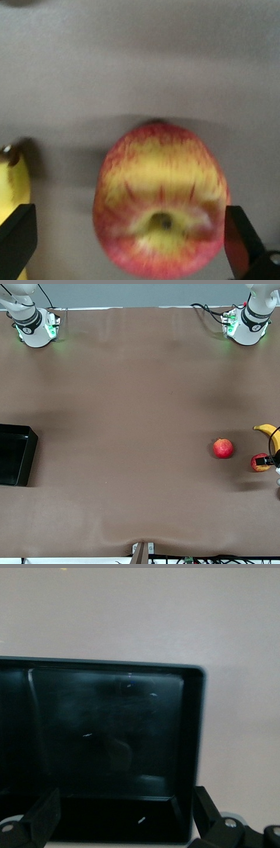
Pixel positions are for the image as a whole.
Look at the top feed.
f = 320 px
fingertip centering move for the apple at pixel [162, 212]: right by 16 mm and up by 13 mm
